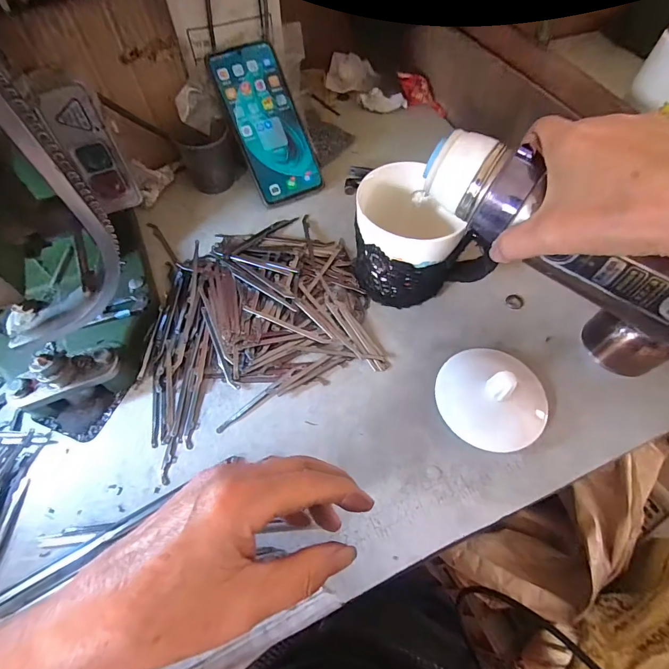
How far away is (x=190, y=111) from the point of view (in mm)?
407

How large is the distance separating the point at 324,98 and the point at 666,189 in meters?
0.49

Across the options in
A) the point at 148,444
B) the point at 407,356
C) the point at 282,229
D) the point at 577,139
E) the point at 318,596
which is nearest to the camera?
the point at 577,139

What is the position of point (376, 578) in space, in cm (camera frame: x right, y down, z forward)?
(2.8, 16.4, 25.9)

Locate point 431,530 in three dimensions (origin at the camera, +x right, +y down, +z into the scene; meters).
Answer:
(0.068, 0.139, 0.273)

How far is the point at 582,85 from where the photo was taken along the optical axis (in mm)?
383

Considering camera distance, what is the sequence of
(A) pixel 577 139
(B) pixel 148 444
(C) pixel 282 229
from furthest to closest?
(C) pixel 282 229, (B) pixel 148 444, (A) pixel 577 139

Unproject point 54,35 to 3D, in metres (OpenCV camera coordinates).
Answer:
(-0.240, -0.256, 0.330)

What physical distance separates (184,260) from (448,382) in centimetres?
28.0

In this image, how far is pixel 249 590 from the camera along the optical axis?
0.16 metres

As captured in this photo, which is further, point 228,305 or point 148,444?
point 228,305

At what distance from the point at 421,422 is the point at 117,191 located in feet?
1.08

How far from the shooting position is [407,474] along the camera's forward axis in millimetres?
294

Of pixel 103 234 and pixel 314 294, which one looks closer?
pixel 103 234

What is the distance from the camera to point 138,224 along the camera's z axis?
16.71 inches

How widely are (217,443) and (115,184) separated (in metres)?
0.24

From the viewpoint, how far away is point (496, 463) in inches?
11.59

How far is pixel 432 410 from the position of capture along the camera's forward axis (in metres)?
0.32

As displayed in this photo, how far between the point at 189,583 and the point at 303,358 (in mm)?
204

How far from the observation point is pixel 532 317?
369 millimetres

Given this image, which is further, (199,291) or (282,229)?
(282,229)

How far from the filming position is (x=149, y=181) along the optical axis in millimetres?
444

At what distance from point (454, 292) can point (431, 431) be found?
14.0cm
